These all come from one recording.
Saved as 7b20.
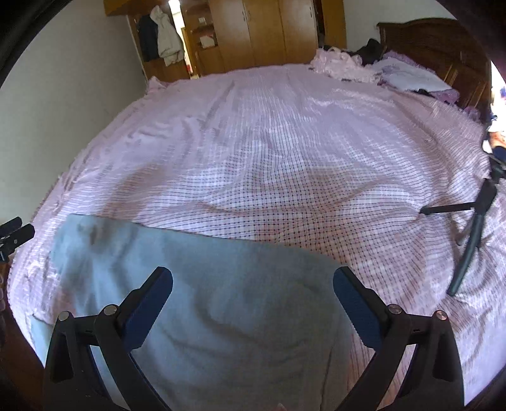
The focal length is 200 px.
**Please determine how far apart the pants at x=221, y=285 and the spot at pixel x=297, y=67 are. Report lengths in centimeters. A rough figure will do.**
About 130 cm

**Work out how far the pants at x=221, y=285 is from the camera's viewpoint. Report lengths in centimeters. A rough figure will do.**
About 20 cm

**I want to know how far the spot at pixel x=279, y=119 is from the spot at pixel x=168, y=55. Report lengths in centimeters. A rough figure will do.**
About 260 cm

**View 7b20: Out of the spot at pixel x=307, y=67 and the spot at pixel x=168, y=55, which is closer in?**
The spot at pixel x=307, y=67

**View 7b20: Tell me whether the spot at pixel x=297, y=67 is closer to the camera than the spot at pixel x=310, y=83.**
No

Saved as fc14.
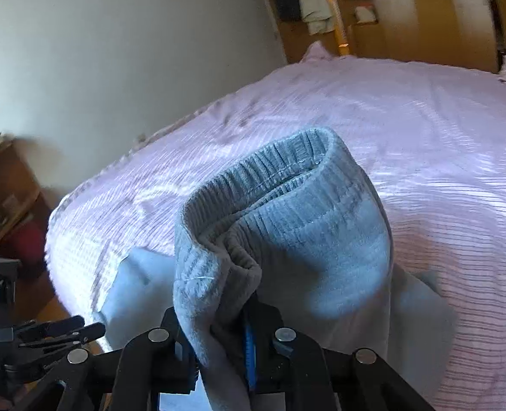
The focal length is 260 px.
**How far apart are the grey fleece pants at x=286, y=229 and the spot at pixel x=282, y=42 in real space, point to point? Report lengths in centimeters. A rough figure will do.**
About 361 cm

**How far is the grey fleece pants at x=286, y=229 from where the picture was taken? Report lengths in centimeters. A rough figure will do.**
About 12 cm

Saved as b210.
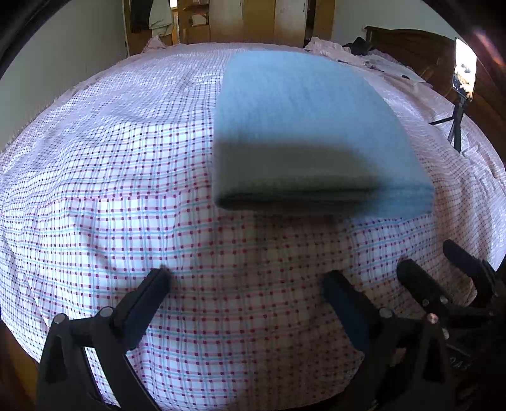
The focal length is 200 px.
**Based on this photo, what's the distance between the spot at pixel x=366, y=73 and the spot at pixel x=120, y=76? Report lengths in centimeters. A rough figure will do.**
About 76 cm

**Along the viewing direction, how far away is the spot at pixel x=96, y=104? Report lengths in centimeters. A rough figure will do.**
About 19 cm

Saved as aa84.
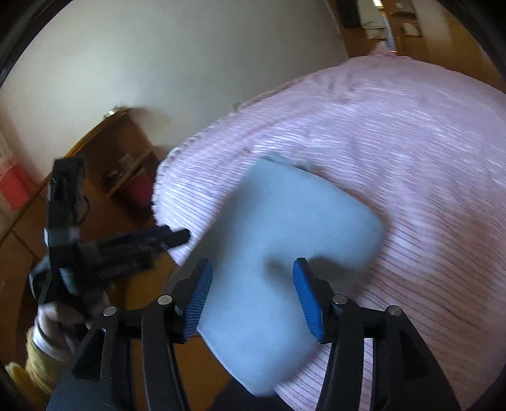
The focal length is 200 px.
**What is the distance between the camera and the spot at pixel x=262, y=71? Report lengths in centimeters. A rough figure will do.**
About 155 cm

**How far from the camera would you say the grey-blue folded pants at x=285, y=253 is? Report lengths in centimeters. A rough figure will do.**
About 15 cm

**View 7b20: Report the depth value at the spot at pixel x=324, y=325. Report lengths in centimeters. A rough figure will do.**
About 16 cm

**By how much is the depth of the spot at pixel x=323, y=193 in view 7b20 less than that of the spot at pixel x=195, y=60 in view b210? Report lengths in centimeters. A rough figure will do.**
5 cm

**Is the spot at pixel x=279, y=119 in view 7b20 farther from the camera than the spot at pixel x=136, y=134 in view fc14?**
No

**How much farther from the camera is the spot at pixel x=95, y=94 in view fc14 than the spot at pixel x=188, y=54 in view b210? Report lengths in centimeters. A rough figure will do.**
103 cm

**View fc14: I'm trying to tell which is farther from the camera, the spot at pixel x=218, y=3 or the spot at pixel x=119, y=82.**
The spot at pixel x=218, y=3

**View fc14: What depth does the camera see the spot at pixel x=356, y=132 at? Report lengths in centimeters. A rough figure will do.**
About 47 cm

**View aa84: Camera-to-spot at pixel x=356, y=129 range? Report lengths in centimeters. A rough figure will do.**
About 26 cm

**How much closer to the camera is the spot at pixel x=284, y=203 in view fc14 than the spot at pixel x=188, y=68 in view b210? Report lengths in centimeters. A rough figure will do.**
15 cm

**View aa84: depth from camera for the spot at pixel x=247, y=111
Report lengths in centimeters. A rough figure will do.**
About 48 cm

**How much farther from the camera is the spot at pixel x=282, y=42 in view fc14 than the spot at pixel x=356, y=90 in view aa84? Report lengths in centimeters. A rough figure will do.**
262 cm

